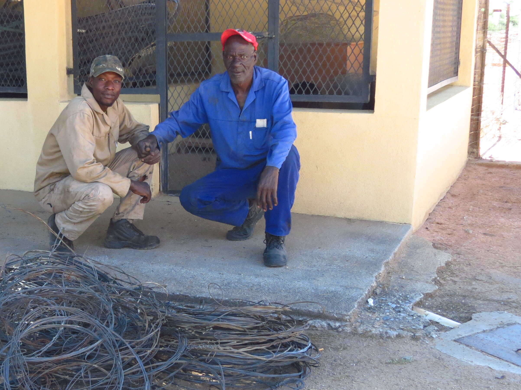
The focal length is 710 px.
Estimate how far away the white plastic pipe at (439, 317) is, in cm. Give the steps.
Edge pixels: (413, 309), (458, 326)
Real size ≈ 25.7 cm
Size in pixels = √((458 - 413)² + (326 - 309)²) = 48 px
Depth = focal length · real size / size in pixels = 710 · 25.7 / 48 = 380.1 cm
